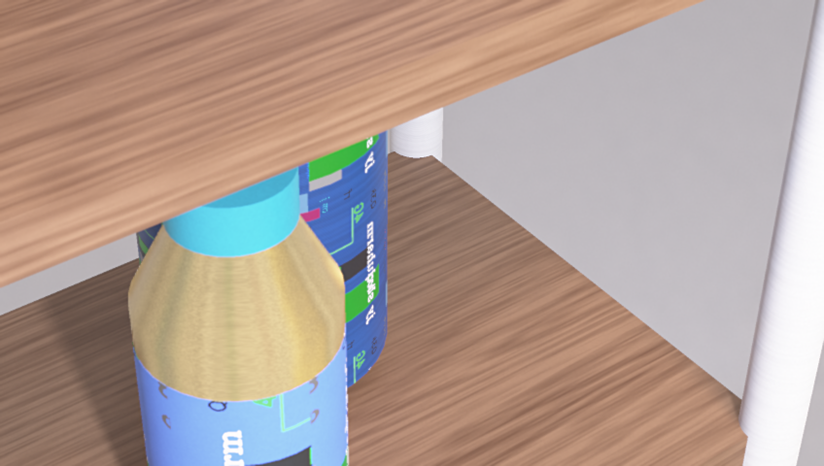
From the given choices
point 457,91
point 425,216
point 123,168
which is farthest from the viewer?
point 425,216

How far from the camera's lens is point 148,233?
434mm

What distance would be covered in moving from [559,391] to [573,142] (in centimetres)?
190.0

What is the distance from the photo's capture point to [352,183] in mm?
421

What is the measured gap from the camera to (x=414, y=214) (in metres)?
0.534

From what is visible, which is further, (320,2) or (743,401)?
(743,401)

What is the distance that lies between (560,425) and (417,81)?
0.587 ft

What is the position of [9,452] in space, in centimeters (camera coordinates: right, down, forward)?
(-10.8, 5.9, 45.0)

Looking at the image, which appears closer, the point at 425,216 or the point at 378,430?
the point at 378,430

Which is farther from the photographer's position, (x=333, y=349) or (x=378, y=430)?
(x=378, y=430)

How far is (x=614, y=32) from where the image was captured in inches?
13.08

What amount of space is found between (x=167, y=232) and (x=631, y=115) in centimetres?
208.7

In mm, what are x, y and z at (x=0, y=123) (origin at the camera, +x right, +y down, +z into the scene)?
(-70, -19, 285)

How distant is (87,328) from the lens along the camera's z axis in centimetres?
48.9

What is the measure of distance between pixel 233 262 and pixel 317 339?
27 mm

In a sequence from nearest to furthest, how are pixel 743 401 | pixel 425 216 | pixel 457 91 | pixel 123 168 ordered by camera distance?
pixel 123 168 < pixel 457 91 < pixel 743 401 < pixel 425 216

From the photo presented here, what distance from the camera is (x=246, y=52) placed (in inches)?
11.95

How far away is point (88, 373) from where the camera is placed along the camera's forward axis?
47.4 centimetres

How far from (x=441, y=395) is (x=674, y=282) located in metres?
1.677

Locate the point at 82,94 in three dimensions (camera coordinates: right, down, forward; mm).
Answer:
(-58, -24, 292)

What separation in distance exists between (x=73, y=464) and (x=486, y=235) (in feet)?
0.496

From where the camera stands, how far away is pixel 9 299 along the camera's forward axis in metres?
2.076

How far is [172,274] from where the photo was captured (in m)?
0.362
